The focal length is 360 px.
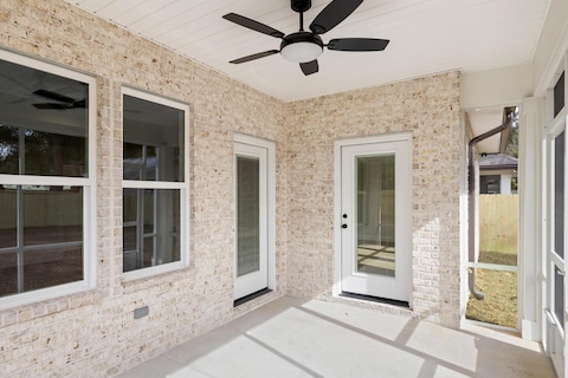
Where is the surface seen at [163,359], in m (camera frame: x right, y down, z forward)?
(-1.15, 1.64, 3.30)

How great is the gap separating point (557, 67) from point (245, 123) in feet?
10.5

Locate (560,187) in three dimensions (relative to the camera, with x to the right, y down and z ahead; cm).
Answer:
(232, 0, 330)

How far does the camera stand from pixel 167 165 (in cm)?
381

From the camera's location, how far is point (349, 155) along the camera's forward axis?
17.8 ft

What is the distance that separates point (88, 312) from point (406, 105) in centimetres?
430

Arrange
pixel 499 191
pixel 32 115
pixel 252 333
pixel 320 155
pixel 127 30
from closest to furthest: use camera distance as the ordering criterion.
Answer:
1. pixel 32 115
2. pixel 127 30
3. pixel 252 333
4. pixel 320 155
5. pixel 499 191

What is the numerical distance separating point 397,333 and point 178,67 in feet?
12.5

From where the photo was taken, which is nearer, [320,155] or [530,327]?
[530,327]

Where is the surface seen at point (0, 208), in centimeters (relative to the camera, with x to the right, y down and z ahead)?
(-205, 14, 245)

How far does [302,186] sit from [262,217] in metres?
0.80

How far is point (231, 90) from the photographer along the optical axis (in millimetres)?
4654

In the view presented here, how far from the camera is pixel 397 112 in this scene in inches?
194

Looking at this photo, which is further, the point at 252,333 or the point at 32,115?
the point at 252,333

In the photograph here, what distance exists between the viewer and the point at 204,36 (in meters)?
3.46

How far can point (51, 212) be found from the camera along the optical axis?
2768 millimetres

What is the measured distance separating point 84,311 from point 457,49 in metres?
4.27

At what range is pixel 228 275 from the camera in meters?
4.49

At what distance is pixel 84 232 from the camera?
9.68ft

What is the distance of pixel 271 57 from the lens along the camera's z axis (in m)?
4.00

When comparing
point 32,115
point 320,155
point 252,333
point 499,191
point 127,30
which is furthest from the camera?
point 499,191

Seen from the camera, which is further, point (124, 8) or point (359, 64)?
point (359, 64)

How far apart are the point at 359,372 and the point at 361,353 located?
421mm
